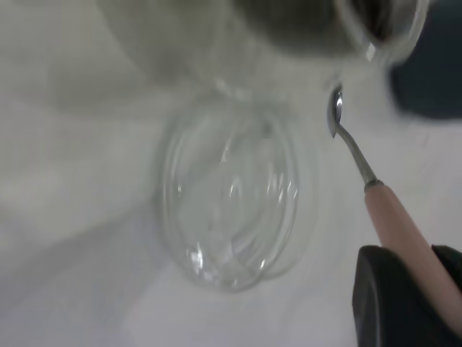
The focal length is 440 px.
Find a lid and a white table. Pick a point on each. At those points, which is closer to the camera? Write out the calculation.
Lid: at (231, 199), depth: about 21.5 cm
White table: at (65, 181), depth: about 15.2 cm
Comparison: 15.2 < 21.5
Answer: white table
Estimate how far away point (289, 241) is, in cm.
25.7
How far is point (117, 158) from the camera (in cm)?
16.7
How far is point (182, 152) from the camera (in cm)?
19.1
